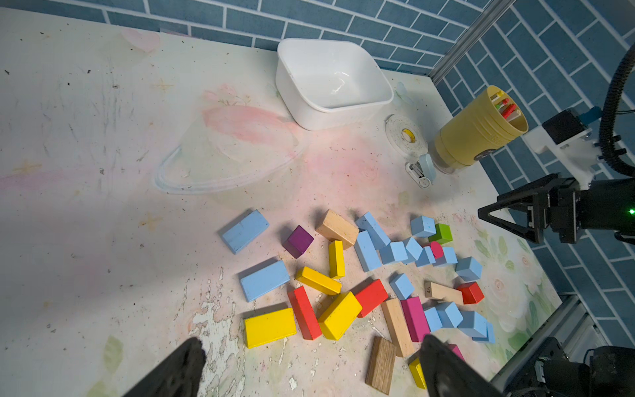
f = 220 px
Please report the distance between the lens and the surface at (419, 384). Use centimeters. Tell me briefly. 32.4 centimetres, roughly.
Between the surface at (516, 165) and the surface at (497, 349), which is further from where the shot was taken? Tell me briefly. Looks like the surface at (516, 165).
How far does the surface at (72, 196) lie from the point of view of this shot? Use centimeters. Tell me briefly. Depth: 25.7 centimetres.
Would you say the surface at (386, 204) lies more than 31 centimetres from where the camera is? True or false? true
